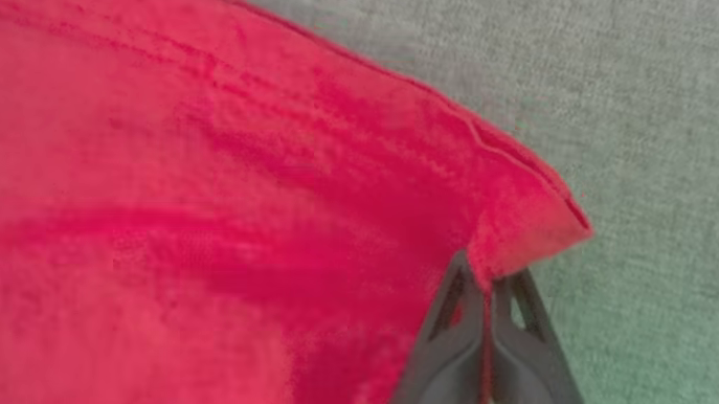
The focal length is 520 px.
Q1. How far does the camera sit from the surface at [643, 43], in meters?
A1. 0.114 meters.

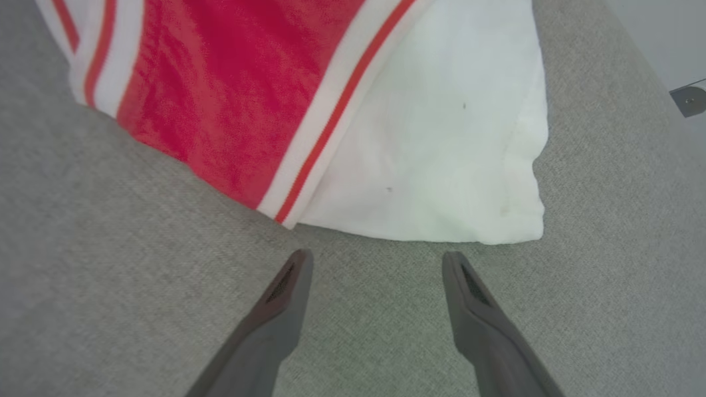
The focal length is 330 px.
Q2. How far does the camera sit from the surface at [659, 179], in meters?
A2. 0.206 meters.

